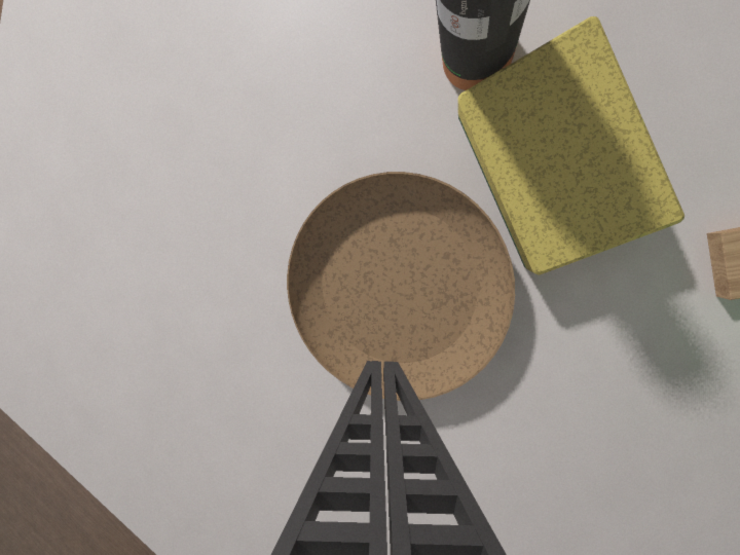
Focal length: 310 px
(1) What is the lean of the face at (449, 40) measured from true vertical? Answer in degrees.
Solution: 1
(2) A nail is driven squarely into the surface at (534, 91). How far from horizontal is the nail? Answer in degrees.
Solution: 90
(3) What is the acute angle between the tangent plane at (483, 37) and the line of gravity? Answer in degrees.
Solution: 0
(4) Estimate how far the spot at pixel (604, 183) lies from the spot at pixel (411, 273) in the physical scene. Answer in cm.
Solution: 12
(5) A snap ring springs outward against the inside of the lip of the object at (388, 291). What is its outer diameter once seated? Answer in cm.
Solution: 16
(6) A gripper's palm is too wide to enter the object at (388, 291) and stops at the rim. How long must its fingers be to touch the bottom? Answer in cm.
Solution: 2
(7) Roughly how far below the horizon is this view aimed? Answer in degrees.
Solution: 72
